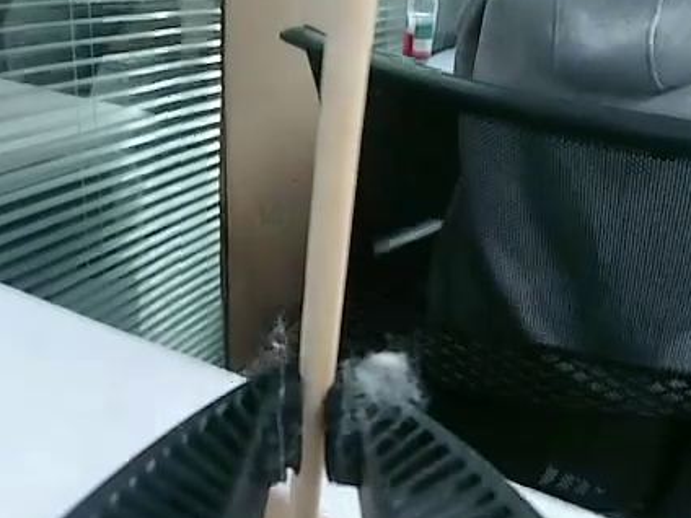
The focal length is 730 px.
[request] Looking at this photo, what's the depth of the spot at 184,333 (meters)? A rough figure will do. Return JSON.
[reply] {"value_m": 1.17}
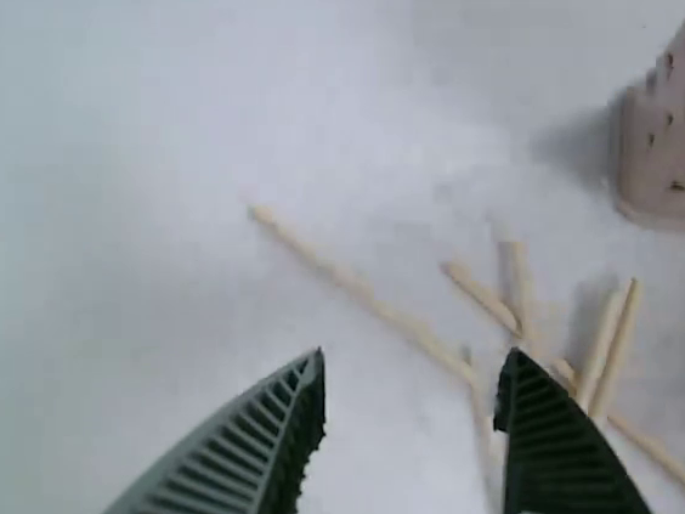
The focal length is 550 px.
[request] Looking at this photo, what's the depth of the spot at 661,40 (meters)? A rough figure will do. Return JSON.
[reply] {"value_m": 0.25}
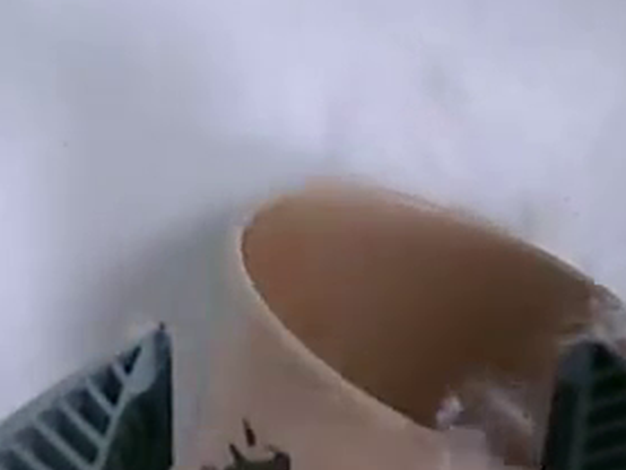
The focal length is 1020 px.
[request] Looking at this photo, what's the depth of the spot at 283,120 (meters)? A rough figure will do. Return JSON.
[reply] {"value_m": 0.19}
